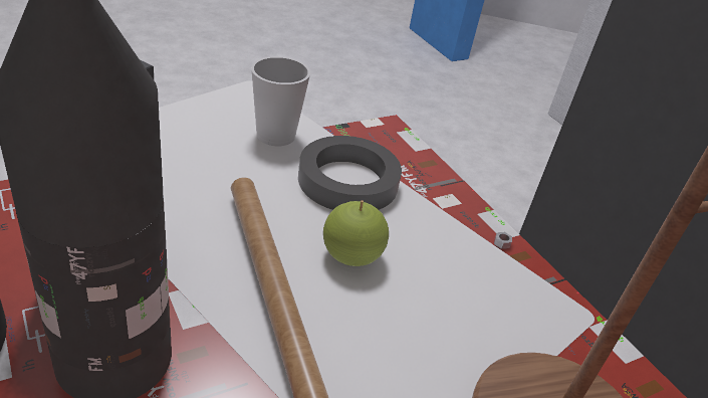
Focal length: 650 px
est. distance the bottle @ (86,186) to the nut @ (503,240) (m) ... 0.439
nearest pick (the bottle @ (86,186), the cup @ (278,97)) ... bottle
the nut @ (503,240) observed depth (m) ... 0.667
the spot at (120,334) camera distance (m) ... 0.424
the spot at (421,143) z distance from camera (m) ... 0.809
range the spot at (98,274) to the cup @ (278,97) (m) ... 0.368
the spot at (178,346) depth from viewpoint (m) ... 0.514
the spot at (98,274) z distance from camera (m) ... 0.386
